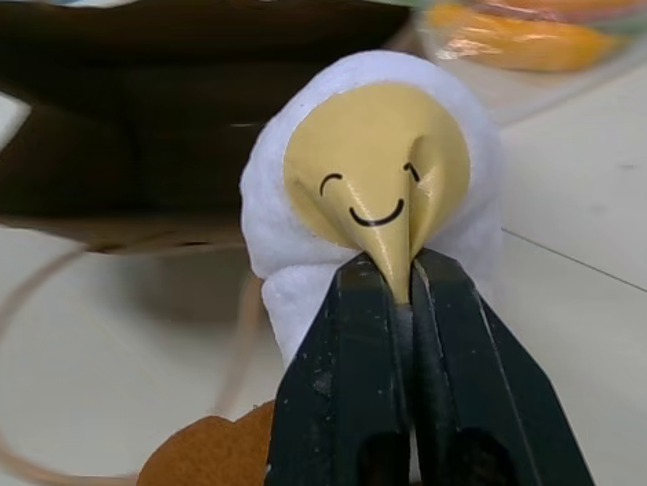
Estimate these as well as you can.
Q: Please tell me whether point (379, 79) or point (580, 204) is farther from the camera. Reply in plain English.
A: Comparing point (379, 79) with point (580, 204), the object at greater depth is point (580, 204).
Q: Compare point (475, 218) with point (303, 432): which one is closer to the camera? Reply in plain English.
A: In the depth comparison of point (475, 218) and point (303, 432), the closer one is point (303, 432).
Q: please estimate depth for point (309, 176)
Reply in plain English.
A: Measured from the camera, point (309, 176) is 103mm away.
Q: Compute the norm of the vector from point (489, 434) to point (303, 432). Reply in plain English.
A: The distance from point (489, 434) to point (303, 432) is 20mm.
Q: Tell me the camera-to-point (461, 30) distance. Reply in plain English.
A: The distance between the lens and point (461, 30) is 432mm.
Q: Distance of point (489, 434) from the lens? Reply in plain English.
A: The camera sees point (489, 434) at a depth of 60mm.
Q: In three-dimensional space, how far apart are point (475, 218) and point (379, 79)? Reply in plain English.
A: The Euclidean distance from point (475, 218) to point (379, 79) measures 36mm.
